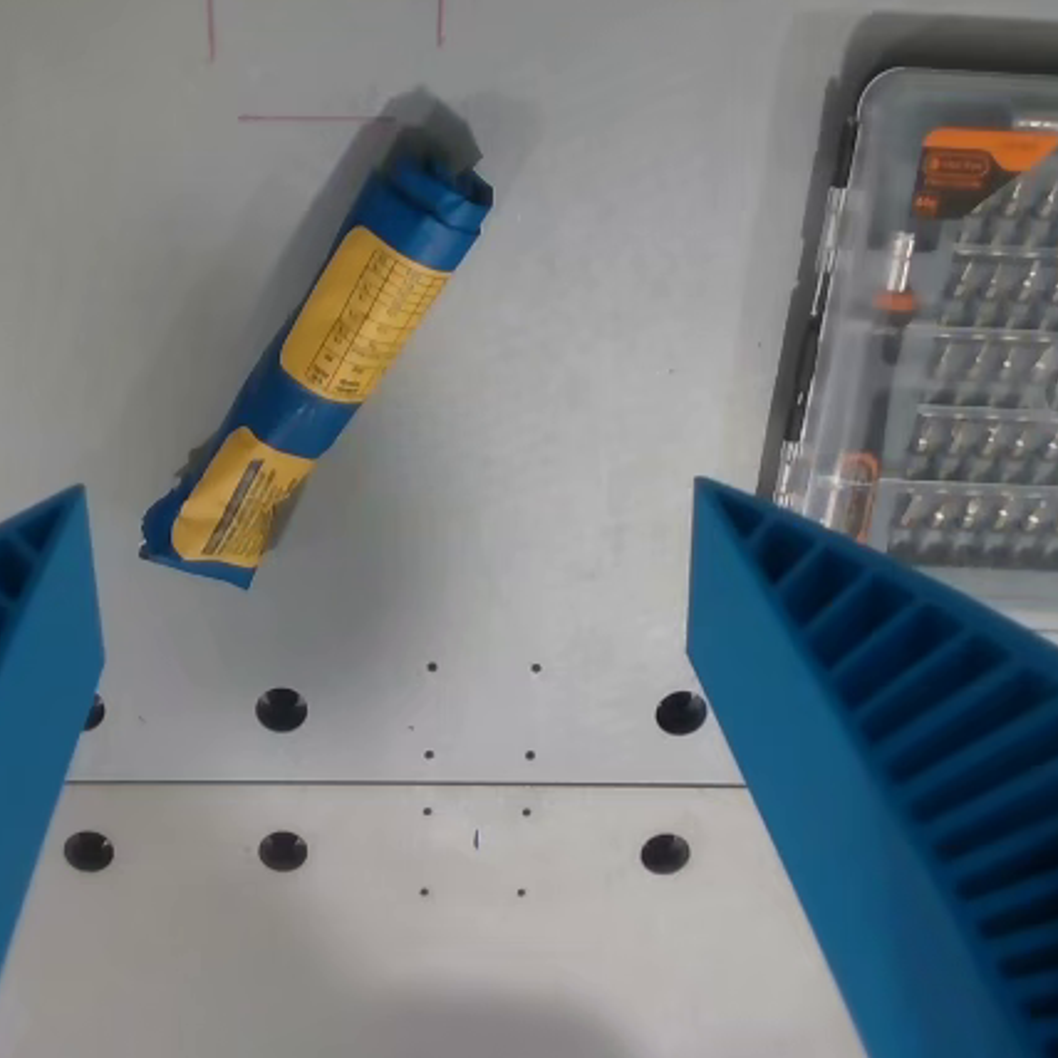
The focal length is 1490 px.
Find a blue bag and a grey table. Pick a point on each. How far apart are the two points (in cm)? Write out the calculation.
Blue bag: at (330, 370), depth ~ 43.2 cm
Grey table: at (645, 263), depth ~ 45.9 cm
Gap in the image plane ~ 10.1 cm
Depth gap = 45.9 - 43.2 = 2.7 cm
Distance = sqrt(gap in the image plane**2 + depth gap**2) = sqrt(10.1**2 + 2.7**2) = 10.5 cm
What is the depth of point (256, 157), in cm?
44.2
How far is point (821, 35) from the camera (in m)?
0.431
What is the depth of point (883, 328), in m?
0.458
